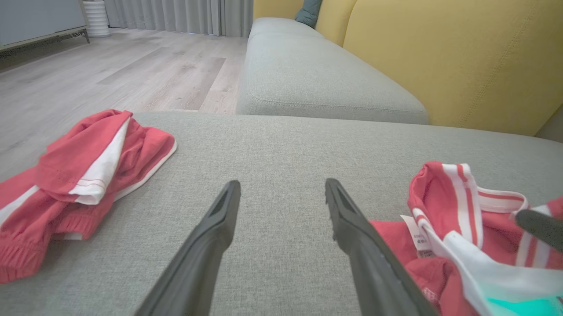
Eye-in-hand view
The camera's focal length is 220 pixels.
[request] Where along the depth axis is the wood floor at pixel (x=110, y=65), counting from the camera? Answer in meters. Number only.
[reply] 1.651
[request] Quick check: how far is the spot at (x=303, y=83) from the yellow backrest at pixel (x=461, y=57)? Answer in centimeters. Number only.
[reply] 44.2
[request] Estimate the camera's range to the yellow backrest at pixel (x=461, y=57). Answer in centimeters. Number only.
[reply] 57.1
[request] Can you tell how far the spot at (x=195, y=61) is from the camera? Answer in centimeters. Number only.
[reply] 195.4
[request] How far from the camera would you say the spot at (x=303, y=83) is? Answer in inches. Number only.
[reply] 23.8
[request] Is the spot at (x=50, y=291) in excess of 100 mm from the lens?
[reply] yes
